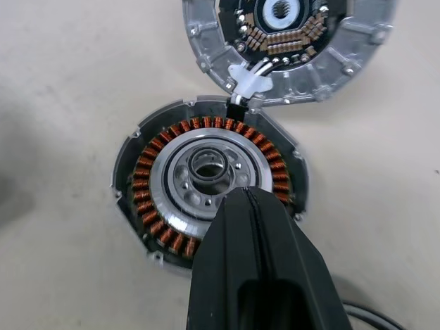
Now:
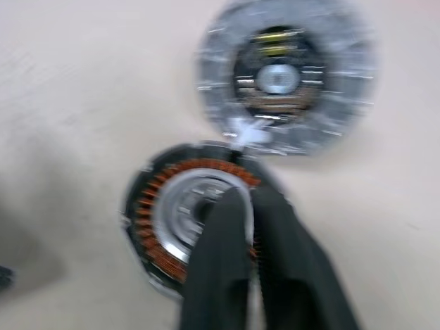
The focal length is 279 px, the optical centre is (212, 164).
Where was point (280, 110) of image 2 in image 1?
[282, 50]
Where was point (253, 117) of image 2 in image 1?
[252, 62]
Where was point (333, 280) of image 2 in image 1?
on the gripper
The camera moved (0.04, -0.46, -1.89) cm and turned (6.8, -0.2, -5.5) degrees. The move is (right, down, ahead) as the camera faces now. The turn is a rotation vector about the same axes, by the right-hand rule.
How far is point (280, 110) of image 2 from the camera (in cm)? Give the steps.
Same point in image 1: (282, 50)
Lens distortion: small
Corrected for the turn = (282, 50) rotated by (-6.8, 0.2, 5.5) degrees = (289, 94)
Disparity in y = 94 − 110 = -16 px
Pixels from centre = 94 − 164 = -70 px
Depth = (focal length × move down − pixels from centre × move ahead) ÷ disparity = (279 × (-0.46) − (-70) × (-1.89)) ÷ (-16) = (-128.34 − 132.3) ÷ (-16) = -260.64 ÷ (-16) = 16.3 cm
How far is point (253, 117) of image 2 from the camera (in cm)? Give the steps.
Same point in image 1: (252, 62)
Lens distortion: small
Corrected for the turn = (252, 62) rotated by (-6.8, 0.2, 5.5) degrees = (259, 102)
Disparity in y = 102 − 117 = -15 px
Pixels from centre = 102 − 164 = -62 px
Depth = (focal length × move down − pixels from centre × move ahead) ÷ disparity = (279 × (-0.46) − (-62) × (-1.89)) ÷ (-15) = (-128.34 − 117.18) ÷ (-15) = -245.52 ÷ (-15) = 16.4 cm
